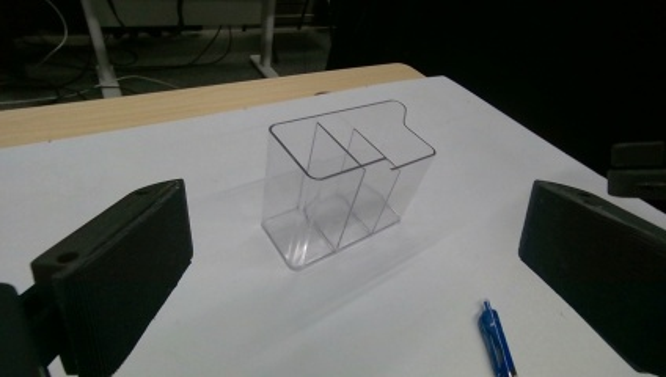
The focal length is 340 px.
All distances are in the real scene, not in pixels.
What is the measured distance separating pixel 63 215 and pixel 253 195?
0.150m

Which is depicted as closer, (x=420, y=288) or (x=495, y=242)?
(x=420, y=288)

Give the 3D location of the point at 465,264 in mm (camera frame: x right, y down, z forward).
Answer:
(122, 70, 315)

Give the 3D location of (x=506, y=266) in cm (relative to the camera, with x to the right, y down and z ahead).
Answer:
(16.5, 7.4, 32.3)

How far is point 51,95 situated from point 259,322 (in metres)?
1.616

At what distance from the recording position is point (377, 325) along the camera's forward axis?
9.99 inches

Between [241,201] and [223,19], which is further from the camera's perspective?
[223,19]

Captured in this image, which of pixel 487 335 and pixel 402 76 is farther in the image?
pixel 402 76

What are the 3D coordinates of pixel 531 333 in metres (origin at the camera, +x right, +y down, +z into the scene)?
(0.162, 0.118, 0.276)

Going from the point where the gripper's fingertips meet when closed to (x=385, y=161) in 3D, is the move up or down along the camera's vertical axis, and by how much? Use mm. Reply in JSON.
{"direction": "up", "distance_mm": 21}

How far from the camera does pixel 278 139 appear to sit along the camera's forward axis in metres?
0.229

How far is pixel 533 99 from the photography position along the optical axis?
0.851 metres

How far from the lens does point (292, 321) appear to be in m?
0.244

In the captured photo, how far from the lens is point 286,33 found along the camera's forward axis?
2205mm

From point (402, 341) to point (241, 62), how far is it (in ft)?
6.069

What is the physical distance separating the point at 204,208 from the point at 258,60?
1.697 m

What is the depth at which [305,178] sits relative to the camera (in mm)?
209

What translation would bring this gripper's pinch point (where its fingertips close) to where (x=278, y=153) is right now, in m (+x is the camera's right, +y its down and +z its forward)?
(-0.047, -0.026, 0.119)

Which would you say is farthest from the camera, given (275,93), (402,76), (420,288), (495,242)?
(402,76)

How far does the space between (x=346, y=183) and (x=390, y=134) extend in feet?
0.328

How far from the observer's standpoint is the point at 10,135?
34.0 centimetres

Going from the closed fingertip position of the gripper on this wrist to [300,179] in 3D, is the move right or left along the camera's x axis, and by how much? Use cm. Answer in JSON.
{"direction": "left", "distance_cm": 3.0}

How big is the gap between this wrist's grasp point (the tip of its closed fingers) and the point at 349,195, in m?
0.128

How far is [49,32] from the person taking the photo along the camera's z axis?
4.842ft

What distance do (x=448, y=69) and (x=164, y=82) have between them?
48.58 inches

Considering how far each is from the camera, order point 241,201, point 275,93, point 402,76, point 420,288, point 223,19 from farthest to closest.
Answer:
point 223,19, point 402,76, point 275,93, point 241,201, point 420,288

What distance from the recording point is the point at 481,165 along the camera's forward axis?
17.29 inches
